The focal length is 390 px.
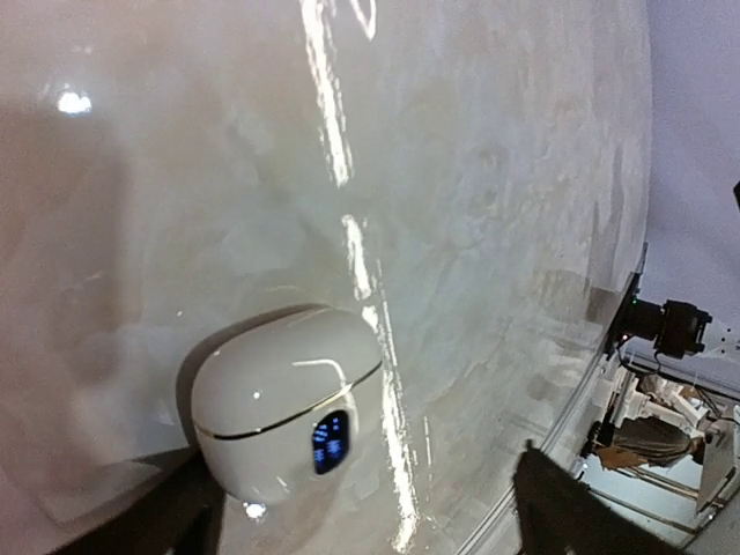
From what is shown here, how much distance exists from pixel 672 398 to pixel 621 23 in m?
1.425

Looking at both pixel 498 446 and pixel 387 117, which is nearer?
pixel 387 117

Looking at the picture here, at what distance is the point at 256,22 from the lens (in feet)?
0.247

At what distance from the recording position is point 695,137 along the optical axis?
516mm

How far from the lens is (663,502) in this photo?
6.949 feet

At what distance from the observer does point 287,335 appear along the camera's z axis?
0.286 feet

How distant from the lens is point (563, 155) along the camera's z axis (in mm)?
215

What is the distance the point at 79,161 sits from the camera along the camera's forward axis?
0.059 metres

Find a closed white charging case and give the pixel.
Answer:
(283,405)

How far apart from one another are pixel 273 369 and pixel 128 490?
0.055 meters

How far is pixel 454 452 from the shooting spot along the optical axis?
203 mm

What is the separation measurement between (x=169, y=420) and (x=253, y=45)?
0.091 m

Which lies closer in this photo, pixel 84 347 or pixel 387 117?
pixel 84 347

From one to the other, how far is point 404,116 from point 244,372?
8.7 centimetres

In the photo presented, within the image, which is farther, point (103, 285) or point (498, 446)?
point (498, 446)

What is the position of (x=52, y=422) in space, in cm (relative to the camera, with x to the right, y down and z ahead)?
(-6.9, 3.3, 6.3)

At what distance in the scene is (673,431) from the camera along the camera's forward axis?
3.820 feet

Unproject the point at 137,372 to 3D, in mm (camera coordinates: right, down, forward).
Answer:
(-52, 23, 76)
